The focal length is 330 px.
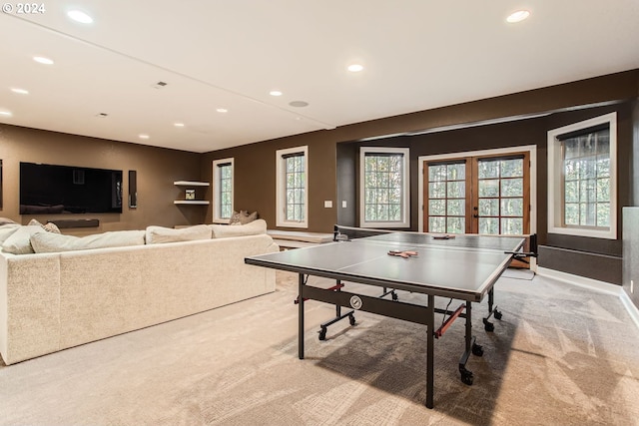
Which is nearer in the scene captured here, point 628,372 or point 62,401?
point 62,401

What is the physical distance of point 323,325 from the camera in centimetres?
270

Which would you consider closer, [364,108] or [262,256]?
[262,256]

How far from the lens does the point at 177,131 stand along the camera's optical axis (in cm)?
605

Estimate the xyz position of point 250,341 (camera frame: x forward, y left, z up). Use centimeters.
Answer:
(260, 55, -102)

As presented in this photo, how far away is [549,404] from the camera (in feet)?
5.94

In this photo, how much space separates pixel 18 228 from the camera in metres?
2.95

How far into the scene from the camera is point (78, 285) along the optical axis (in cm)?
248

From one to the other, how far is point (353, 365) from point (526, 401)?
1007mm

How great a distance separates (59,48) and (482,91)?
4454 mm

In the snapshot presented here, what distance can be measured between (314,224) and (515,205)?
3.55 m

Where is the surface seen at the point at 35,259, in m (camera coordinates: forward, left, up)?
(2.29, 1.98, -0.33)

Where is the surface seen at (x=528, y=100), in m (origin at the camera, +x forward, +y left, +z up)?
(4.02, -2.56, 1.38)

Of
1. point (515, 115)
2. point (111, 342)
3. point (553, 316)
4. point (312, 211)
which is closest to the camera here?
point (111, 342)

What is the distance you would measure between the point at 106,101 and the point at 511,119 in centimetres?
533

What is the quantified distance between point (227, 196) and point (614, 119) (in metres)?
7.20

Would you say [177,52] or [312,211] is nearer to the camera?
[177,52]

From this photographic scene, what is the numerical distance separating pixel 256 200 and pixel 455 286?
20.1 ft

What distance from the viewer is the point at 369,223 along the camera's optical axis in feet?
21.0

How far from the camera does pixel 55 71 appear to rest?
3.35 meters

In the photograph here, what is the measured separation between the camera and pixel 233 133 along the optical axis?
247 inches

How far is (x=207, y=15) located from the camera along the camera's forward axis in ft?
7.96

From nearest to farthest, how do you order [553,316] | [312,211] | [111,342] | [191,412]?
[191,412] < [111,342] < [553,316] < [312,211]
